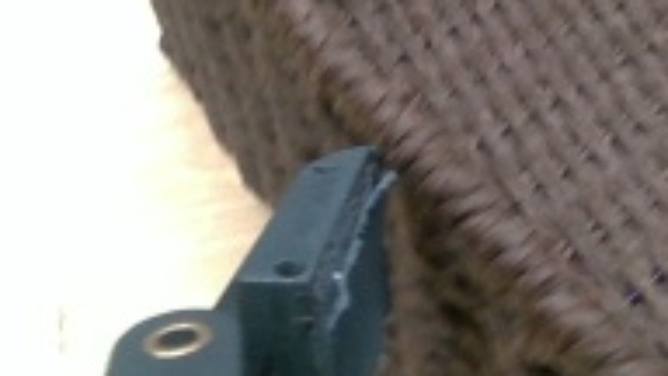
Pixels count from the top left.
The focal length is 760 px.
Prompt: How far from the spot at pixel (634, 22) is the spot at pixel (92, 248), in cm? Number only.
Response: 20

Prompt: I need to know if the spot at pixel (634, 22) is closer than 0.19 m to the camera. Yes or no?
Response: No.

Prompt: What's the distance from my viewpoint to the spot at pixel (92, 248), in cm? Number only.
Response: 25

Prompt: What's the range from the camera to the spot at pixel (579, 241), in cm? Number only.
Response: 21

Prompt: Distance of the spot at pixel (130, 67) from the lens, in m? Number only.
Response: 0.31

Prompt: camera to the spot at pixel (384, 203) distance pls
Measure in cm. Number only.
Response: 10

